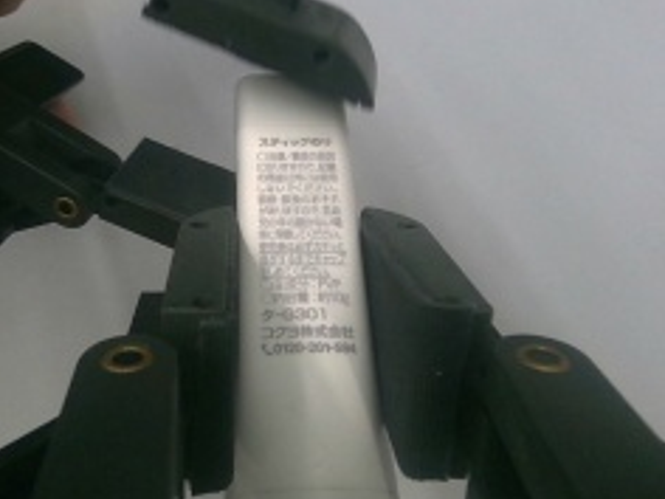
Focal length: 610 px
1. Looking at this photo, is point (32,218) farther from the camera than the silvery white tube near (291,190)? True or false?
true
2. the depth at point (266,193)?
8.5 centimeters
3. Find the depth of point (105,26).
25.1 centimeters
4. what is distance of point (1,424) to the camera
18.6 centimeters
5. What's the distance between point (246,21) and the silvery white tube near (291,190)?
3.1 centimeters
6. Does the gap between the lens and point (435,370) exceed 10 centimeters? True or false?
false
